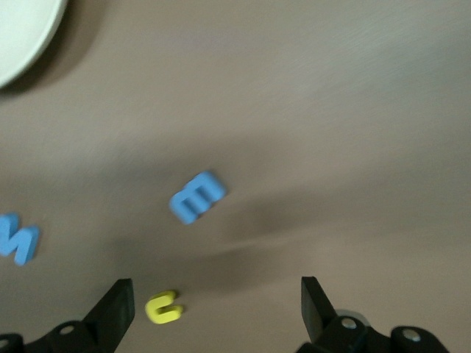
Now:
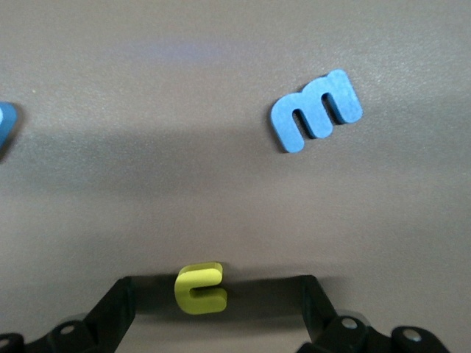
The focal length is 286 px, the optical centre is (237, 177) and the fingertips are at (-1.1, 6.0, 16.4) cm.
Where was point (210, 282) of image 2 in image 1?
[165, 303]
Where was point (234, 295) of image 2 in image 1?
[185, 307]
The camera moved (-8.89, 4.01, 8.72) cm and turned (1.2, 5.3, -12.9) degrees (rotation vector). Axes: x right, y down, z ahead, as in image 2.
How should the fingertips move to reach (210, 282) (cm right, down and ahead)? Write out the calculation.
In image 1: (165, 303)
Lens distortion: small
With the camera's turn undone = (165, 303) rotated by (-1.2, -5.3, 12.9) degrees = (107, 291)
Disparity in x = 107 - 210 = -103 px
Pixels from centre = 107 - 237 = -130 px
Depth = (focal length * move right - pixels from centre * move ahead) / disparity = (286 * (-8.89) - (-130) * 8.72) / (-103) = (-2542.54 - (-1133.6)) / (-103) = -1408.94 / (-103) = 13.7 cm
Right of the camera = (x - centre x) * depth / focal length = (210 - 237) * 13.7 / 286 = -1.3 cm
Down from the camera = (y - centre y) * depth / focal length = (282 - 177) * 13.7 / 286 = 5.0 cm
Offset = (right, down, depth) - fingertips = (-1.3, 5.0, 13.7) - (-1.1, 6.0, 16.4) = (-0.2, -1.0, -2.7) cm
If I closed now, would that point be between the fingertips? maybe
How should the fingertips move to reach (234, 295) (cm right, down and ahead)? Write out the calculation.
In image 1: (185, 307)
Lens distortion: small
With the camera's turn undone = (185, 307) rotated by (-1.2, -5.3, 12.9) degrees = (127, 299)
Disparity in x = 127 - 234 = -107 px
Pixels from centre = 127 - 237 = -110 px
Depth = (focal length * move right - pixels from centre * move ahead) / disparity = (286 * (-8.89) - (-110) * 8.72) / (-107) = (-2542.54 - (-959.2)) / (-107) = -1583.34 / (-107) = 14.8 cm
Right of the camera = (x - centre x) * depth / focal length = (234 - 237) * 14.8 / 286 = -0.2 cm
Down from the camera = (y - centre y) * depth / focal length = (295 - 177) * 14.8 / 286 = 6.1 cm
Offset = (right, down, depth) - fingertips = (-0.2, 6.1, 14.8) - (-1.1, 6.0, 16.4) = (0.9, 0.1, -1.6) cm
If I closed now, would that point be between the fingertips? yes
